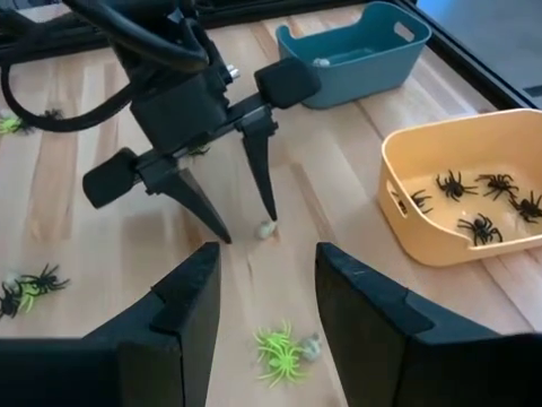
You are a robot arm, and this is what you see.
Operator: What advance is still needed to bring the fingertips level with the blue tray near column 376, row 67?
[1] 435 mm
[2] 623 mm
[3] 304 mm
[4] 212 mm
Robot: 3
Operator: Suppose you drive the end effector forward by 290 mm. Would you still come up short of the black spider near column 482, row 227?
[1] No
[2] Yes
Robot: 1
Operator: Estimate the distance from the fingertips to the orange tray near column 522, row 143.
[1] 194 mm
[2] 312 mm
[3] 805 mm
[4] 501 mm
Robot: 2
